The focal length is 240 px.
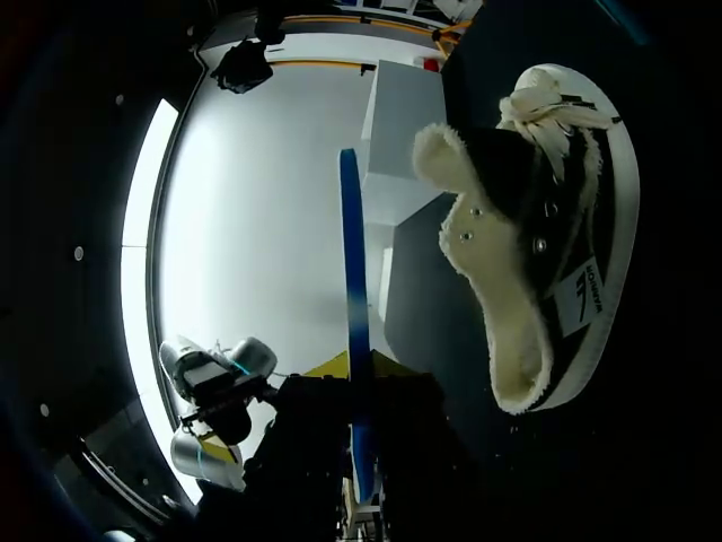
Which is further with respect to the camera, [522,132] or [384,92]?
[384,92]

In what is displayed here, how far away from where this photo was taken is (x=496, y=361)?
14.4 cm

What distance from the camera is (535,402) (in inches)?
3.94

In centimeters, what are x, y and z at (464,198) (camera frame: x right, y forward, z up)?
(6.5, 13.8, 4.5)

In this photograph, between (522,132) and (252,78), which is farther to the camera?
(252,78)

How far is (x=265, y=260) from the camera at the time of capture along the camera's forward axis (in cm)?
158.3

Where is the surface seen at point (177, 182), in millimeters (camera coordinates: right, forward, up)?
(-1565, 1476, 726)

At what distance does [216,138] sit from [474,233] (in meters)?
2.12

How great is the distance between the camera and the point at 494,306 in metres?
0.14

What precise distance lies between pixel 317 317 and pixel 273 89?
188.2cm

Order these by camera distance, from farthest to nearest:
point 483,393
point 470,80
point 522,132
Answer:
point 470,80
point 483,393
point 522,132

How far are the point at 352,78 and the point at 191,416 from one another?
7.049 ft

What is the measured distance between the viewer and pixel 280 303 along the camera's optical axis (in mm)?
1610

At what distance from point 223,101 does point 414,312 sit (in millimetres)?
2274

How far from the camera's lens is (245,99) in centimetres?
146.5

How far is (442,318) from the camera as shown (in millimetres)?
359

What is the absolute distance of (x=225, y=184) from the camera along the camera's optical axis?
1514mm
